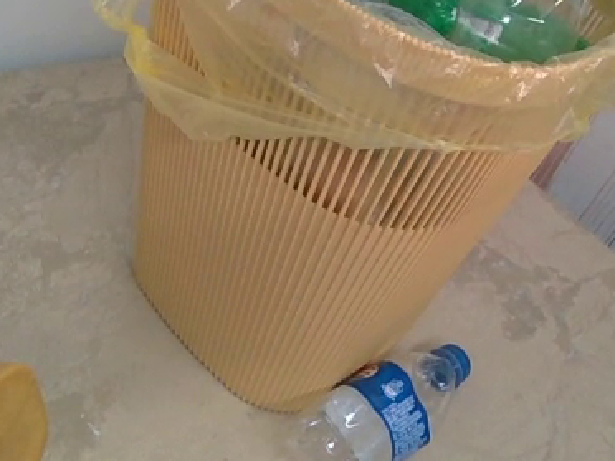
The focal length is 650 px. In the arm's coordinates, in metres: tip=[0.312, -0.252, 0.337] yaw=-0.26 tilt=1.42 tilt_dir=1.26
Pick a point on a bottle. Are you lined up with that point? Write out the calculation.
Bottle: pixel (376, 418)
Where the gripper would land, going straight down: below the picture
Gap right in the picture ≈ 0.105 m
Gap up in the picture ≈ 0.176 m
Picture right, in the arm's axes = (cos(yaw), sin(yaw)) = (cos(-0.26), sin(-0.26)) = (0.966, -0.257)
Picture up, in the arm's axes = (-sin(yaw), cos(yaw)) = (0.257, 0.966)
Move = gap right × picture right + gap up × picture up = 0.105 × (0.966, -0.257) + 0.176 × (0.257, 0.966) = (0.147, 0.143) m
Target = tip + move = (0.312, -0.252) + (0.147, 0.143) = (0.459, -0.109) m
Distance to move = √(0.147² + 0.143²) = 0.205 m
Lined up (within 0.02 m)? 0.205 ≥ 0.02, so no
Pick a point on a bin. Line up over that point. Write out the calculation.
Bin: pixel (334, 154)
Where the gripper would land, going straight down: below the picture
Gap right in the picture ≈ 0.019 m
Gap up in the picture ≈ 0.181 m
Picture right, in the arm's axes = (cos(yaw), sin(yaw)) = (cos(-0.26), sin(-0.26)) = (0.966, -0.257)
Picture up, in the arm's axes = (-sin(yaw), cos(yaw)) = (0.257, 0.966)
Move = gap right × picture right + gap up × picture up = 0.019 × (0.966, -0.257) + 0.181 × (0.257, 0.966) = (0.065, 0.170) m
Target = tip + move = (0.312, -0.252) + (0.065, 0.170) = (0.377, -0.082) m
Distance to move = √(0.065² + 0.170²) = 0.182 m
Lined up before moving (within 0.02 m)? 0.182 ≥ 0.02, so no
